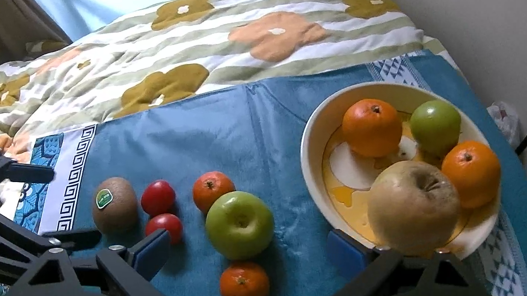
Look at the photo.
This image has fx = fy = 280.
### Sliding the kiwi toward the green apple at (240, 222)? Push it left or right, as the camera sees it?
Right.

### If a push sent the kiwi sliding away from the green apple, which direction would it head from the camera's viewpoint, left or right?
Left.

